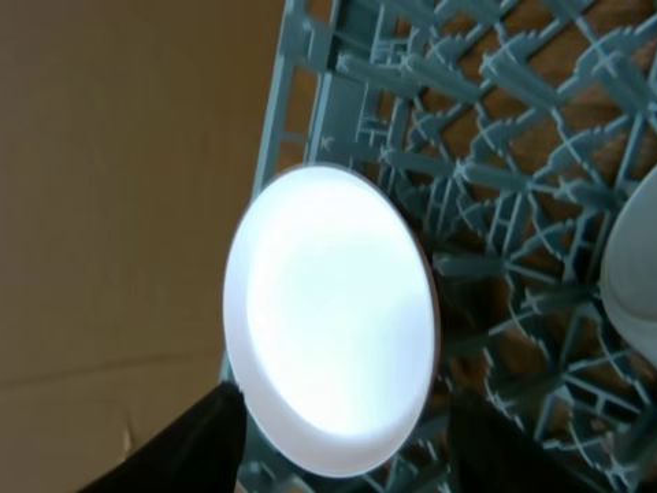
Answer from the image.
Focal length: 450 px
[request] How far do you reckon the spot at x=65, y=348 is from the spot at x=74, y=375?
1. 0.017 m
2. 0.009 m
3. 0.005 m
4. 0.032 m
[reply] 4
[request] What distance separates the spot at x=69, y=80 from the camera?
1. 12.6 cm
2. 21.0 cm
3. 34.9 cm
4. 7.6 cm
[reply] 3
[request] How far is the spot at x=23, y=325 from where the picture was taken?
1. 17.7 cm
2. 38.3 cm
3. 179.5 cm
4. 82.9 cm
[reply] 2
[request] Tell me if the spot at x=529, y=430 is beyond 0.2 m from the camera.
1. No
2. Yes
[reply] 2
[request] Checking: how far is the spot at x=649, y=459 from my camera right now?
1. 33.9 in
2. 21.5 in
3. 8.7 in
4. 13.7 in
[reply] 3
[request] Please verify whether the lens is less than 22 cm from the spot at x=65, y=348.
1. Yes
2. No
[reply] 2
